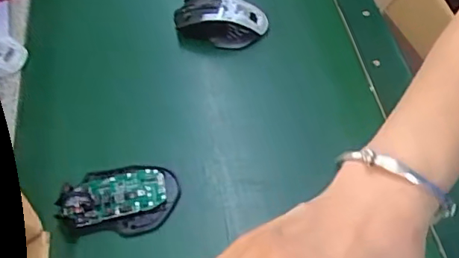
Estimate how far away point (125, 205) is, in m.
0.529
